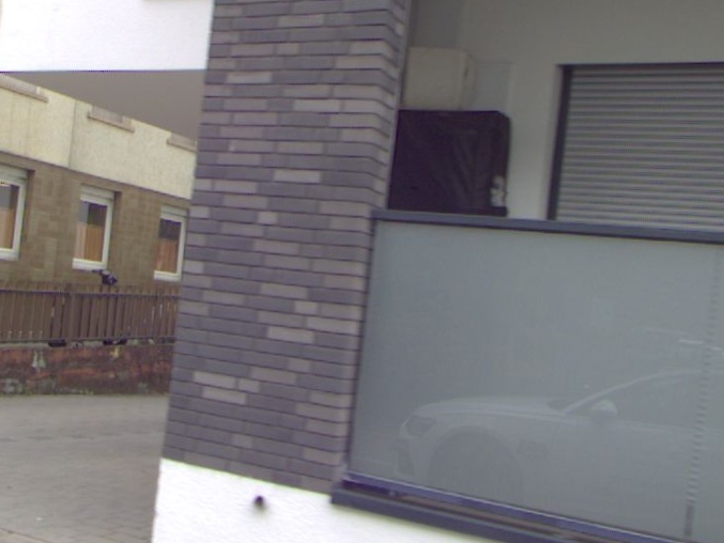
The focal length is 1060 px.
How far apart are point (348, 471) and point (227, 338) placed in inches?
32.4

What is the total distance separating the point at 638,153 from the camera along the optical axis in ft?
20.1

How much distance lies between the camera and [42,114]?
15.4 m

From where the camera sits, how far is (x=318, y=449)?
4.60 meters

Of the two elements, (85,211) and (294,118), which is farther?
(85,211)

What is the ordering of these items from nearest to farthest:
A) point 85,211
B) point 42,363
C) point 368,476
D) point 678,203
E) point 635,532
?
point 635,532 < point 368,476 < point 678,203 < point 42,363 < point 85,211

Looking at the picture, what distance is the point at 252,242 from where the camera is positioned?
15.9 feet

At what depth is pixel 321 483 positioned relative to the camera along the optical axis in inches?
181

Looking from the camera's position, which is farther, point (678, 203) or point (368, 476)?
point (678, 203)

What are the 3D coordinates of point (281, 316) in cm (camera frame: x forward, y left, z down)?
(477, 37, 20)

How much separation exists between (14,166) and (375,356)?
11670 mm

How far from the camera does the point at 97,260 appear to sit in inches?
689

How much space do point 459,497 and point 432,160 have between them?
208 cm

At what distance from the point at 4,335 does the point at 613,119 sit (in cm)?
840

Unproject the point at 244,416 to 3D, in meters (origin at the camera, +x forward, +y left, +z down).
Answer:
(4.79, 0.54, 0.64)

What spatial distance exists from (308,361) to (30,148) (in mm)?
11763

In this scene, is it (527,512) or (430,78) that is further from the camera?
(430,78)

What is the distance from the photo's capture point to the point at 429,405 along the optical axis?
454cm

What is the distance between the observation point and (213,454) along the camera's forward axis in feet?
15.9

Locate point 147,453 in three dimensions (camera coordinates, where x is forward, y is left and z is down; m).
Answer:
(8.83, 1.85, 1.50)

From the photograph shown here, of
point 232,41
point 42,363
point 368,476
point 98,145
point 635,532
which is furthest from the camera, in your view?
point 98,145

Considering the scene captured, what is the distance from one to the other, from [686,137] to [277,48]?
2449 millimetres

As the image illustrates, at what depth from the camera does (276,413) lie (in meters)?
4.73
